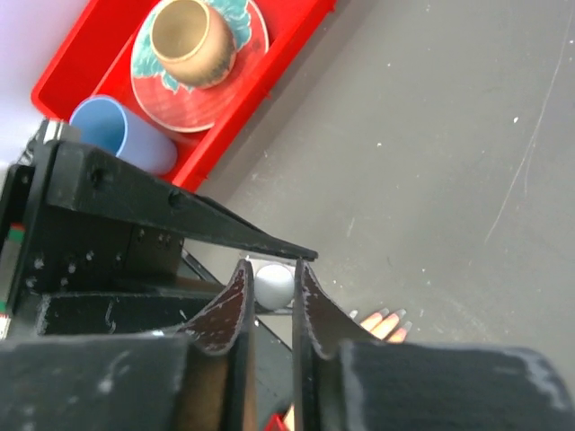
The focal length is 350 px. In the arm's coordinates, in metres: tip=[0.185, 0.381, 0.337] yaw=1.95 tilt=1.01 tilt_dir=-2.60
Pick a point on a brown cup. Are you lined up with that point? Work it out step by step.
Brown cup: at (190, 35)
Going straight down, the gripper lands at: (343, 262)
Error right in the image ≈ -0.188 m
Error up in the image ≈ 0.298 m
Image right, in the arm's axes = (cos(yaw), sin(yaw)) = (cos(1.95), sin(1.95)) = (-0.370, 0.929)
Image up, in the arm's axes = (-sin(yaw), cos(yaw)) = (-0.929, -0.370)
Move = error right · image right + error up · image up = -0.188 · (-0.370, 0.929) + 0.298 · (-0.929, -0.370) = (-0.207, -0.285) m
Target = tip + move = (0.185, 0.381) + (-0.207, -0.285) = (-0.022, 0.096) m
Length of the move = √((-0.207)² + (-0.285)²) = 0.352 m
Lined up (within 0.02 m)? 0.352 ≥ 0.02, so no
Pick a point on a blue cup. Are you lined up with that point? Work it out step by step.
Blue cup: at (109, 126)
Going straight down, the gripper lands at: (343, 262)
Error right in the image ≈ -0.290 m
Error up in the image ≈ 0.175 m
Image right, in the arm's axes = (cos(yaw), sin(yaw)) = (cos(1.95), sin(1.95)) = (-0.370, 0.929)
Image up, in the arm's axes = (-sin(yaw), cos(yaw)) = (-0.929, -0.370)
Move = error right · image right + error up · image up = -0.290 · (-0.370, 0.929) + 0.175 · (-0.929, -0.370) = (-0.055, -0.334) m
Target = tip + move = (0.185, 0.381) + (-0.055, -0.334) = (0.130, 0.047) m
Length of the move = √((-0.055)² + (-0.334)²) = 0.338 m
Lined up (within 0.02 m)? 0.338 ≥ 0.02, so no
